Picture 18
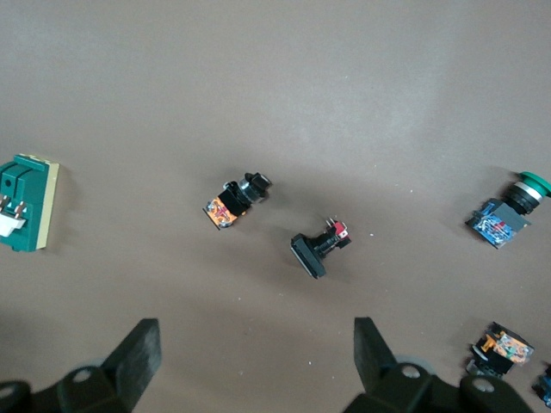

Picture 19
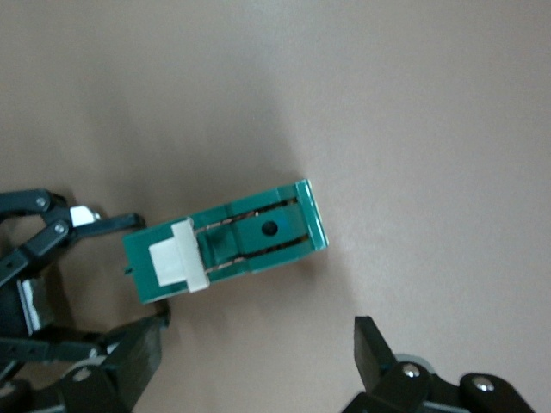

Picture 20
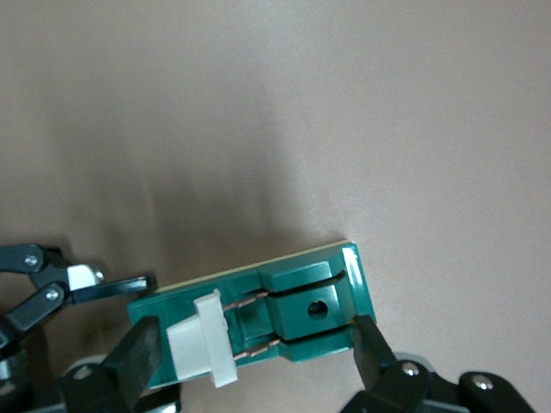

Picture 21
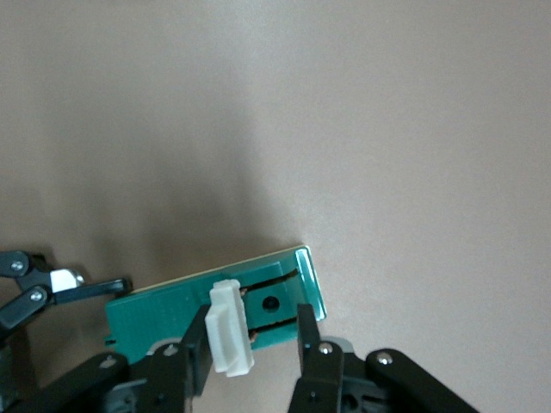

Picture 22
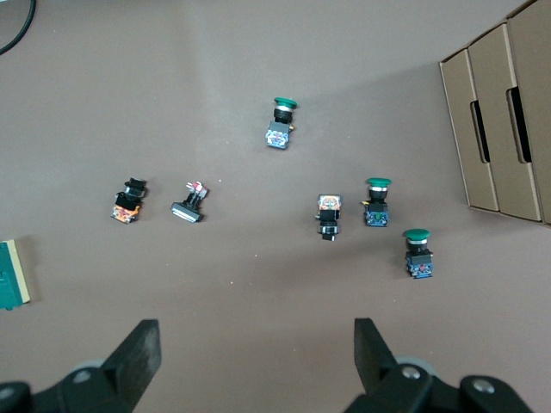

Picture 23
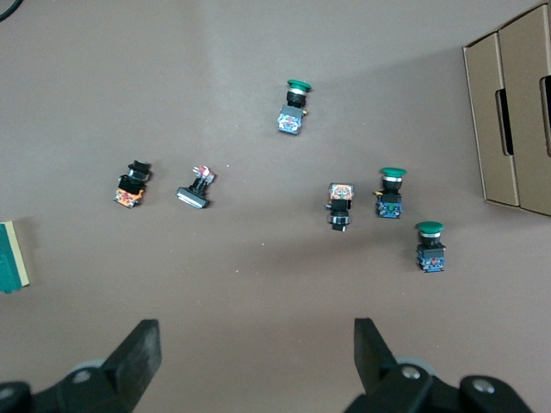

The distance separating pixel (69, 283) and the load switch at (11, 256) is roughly 4.2 inches.
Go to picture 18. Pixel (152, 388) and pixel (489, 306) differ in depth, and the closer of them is pixel (489, 306).
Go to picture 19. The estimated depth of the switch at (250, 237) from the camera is 7.1 inches.
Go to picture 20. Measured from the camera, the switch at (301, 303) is 5.8 inches away.
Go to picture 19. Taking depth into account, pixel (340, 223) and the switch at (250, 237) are 2.9 inches apart.
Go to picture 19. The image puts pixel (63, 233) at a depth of 7.5 inches.
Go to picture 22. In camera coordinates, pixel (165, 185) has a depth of 23.0 inches.
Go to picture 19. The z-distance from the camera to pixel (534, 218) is 8.7 inches.
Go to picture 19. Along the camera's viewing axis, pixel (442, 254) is 8.8 inches out.
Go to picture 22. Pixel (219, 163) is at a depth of 22.6 inches.
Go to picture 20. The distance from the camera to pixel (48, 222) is 7.6 inches.
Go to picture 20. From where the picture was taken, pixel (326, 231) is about 7.7 inches away.
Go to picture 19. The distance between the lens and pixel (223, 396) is 9.0 inches.
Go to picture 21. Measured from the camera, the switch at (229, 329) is 5.8 inches away.
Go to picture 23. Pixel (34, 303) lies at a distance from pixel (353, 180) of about 24.7 inches.
